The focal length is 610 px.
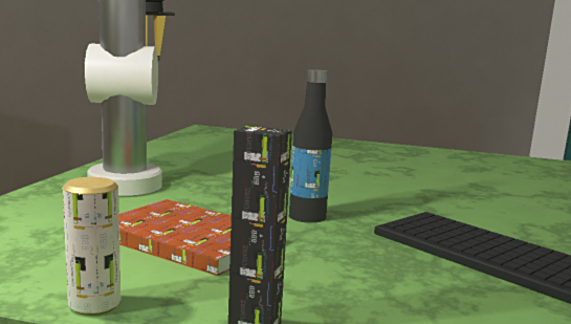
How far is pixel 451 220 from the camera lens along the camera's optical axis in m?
0.933

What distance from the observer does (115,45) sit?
987mm

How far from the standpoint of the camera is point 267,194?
0.549 metres

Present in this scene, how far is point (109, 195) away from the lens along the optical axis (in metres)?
0.588

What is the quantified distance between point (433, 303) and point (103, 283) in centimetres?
36.1

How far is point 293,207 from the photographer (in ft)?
3.099

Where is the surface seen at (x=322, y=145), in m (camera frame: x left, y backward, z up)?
(-0.055, -0.915, 0.025)

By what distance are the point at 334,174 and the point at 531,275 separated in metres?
0.568

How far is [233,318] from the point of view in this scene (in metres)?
0.587

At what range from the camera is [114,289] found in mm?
613

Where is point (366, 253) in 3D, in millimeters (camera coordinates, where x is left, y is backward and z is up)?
(-110, -823, -125)

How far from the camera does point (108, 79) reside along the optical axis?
38.83 inches

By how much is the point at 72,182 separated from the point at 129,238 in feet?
0.697
